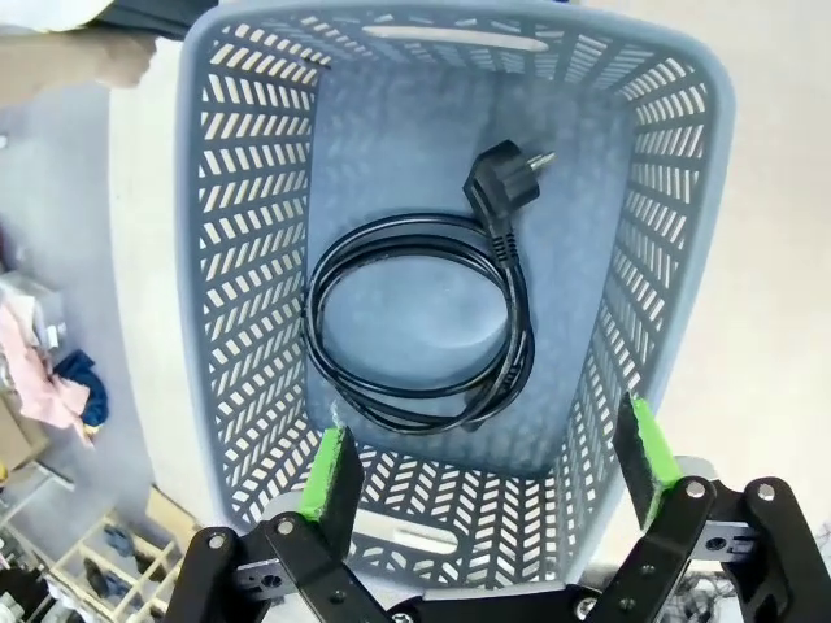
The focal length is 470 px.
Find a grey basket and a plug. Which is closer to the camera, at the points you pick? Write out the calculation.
Grey basket: pixel (333, 116), depth: about 28.3 cm
Plug: pixel (500, 184), depth: about 23.8 cm
Comparison: 23.8 < 28.3
Answer: plug
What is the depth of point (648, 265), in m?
0.201
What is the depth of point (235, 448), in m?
0.282
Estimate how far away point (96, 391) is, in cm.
183.8
